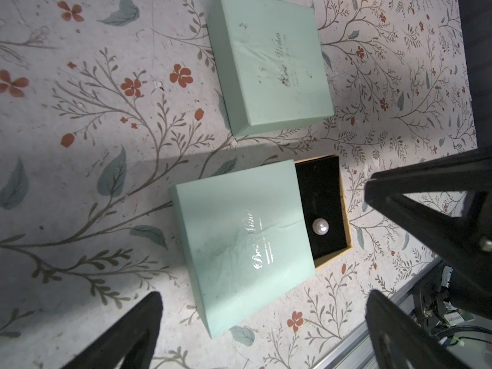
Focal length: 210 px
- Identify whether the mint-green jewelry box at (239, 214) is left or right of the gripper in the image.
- Left
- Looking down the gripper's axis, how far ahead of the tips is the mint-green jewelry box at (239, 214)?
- 5.6 centimetres
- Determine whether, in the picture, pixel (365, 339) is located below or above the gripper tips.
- Below
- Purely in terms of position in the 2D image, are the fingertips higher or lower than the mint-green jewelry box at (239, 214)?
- Lower
